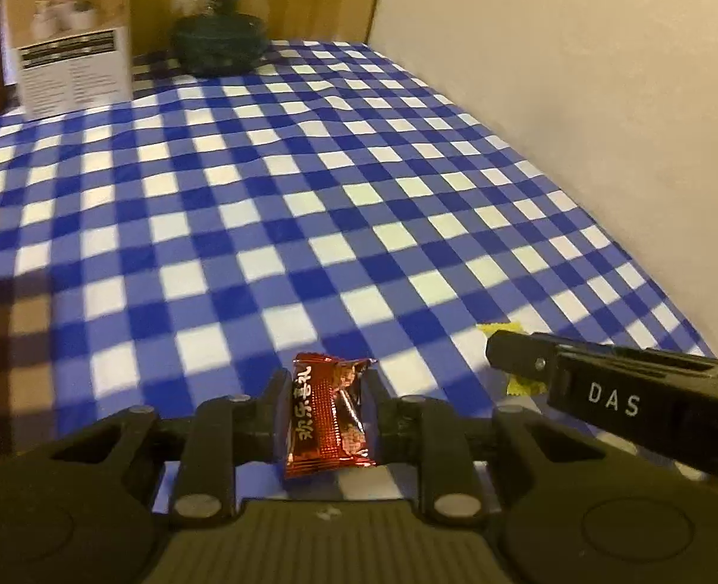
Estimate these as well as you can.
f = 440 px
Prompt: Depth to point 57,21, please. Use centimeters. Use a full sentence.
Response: Relative to the camera, point 57,21 sits at a depth of 30.7 centimeters.

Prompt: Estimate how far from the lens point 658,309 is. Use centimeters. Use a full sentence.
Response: From where the picture was taken, point 658,309 is about 36.1 centimeters away.

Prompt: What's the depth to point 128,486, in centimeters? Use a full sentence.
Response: From the lens, point 128,486 is about 6.5 centimeters away.

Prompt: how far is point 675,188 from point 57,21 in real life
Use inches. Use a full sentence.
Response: Measured point to point, point 57,21 and point 675,188 are 25.3 inches apart.

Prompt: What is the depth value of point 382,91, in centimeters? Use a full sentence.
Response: From where the picture was taken, point 382,91 is about 54.5 centimeters away.

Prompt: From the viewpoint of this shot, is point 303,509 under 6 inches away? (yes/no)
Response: yes

